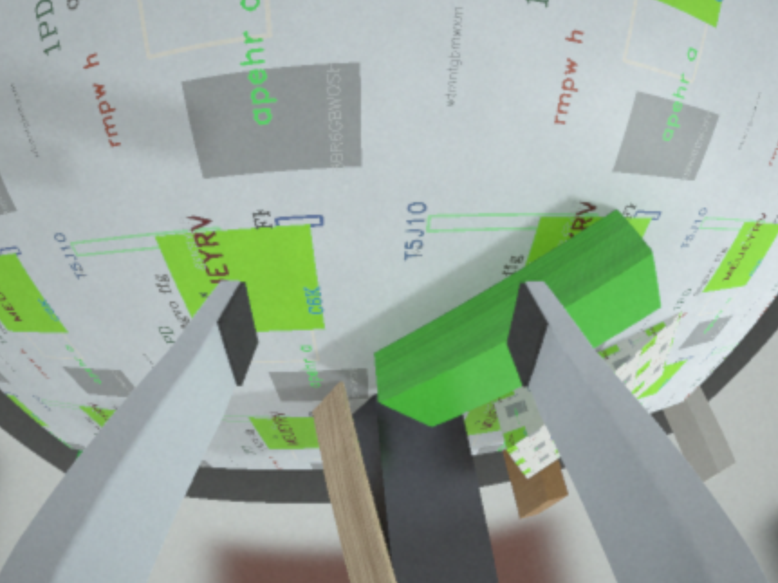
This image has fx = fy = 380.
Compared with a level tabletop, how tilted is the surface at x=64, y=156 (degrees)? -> 0 degrees.
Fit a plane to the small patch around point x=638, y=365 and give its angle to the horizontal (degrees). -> 15 degrees.
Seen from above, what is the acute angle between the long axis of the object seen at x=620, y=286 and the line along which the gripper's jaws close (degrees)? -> 39 degrees.
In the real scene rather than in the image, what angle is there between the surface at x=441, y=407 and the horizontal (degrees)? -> 0 degrees.
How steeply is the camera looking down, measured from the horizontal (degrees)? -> 44 degrees.
